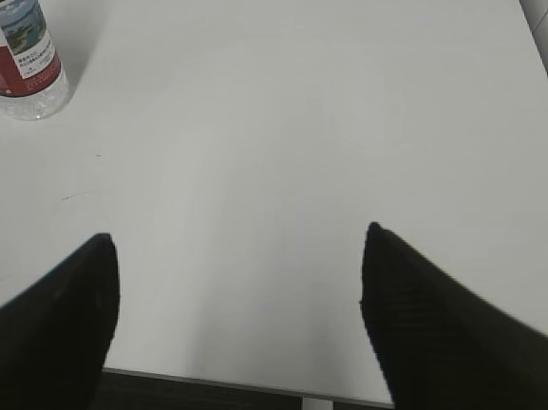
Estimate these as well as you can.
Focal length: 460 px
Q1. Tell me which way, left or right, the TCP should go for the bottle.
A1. left

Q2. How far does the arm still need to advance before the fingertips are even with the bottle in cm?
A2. 26.4 cm

